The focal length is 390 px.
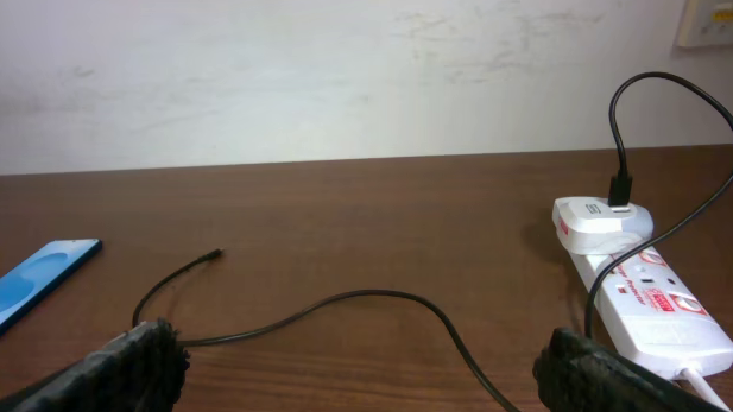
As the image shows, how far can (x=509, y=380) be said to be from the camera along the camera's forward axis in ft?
0.884

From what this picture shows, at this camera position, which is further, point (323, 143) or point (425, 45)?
point (323, 143)

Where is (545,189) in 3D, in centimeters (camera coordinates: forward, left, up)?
(49.8, -23.2, 2.2)

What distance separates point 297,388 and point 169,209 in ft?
1.241

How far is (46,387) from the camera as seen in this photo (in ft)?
0.201

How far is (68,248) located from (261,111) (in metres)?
0.325

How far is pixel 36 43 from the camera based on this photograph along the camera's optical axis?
60.9 cm

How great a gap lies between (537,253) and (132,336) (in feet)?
1.239

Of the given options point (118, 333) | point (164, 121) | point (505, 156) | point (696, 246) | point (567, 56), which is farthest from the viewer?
point (164, 121)

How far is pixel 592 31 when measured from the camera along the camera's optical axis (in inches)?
20.31

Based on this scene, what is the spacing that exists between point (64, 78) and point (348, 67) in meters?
0.481

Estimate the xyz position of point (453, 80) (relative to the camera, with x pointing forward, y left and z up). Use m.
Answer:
(0.567, -0.128, 0.186)

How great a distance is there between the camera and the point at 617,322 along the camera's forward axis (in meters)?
0.278

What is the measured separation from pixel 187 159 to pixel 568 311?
2.068ft

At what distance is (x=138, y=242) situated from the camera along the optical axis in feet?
1.569

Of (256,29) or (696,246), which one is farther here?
(256,29)

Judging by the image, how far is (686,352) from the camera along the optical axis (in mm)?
247

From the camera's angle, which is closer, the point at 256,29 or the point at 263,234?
the point at 263,234

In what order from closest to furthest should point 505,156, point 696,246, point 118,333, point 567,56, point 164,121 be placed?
1. point 118,333
2. point 696,246
3. point 567,56
4. point 505,156
5. point 164,121

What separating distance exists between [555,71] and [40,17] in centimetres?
78.2

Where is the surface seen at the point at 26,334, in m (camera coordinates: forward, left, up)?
(0.355, 0.316, -0.119)

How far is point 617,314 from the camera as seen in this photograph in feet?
0.913

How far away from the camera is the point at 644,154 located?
1.832 feet
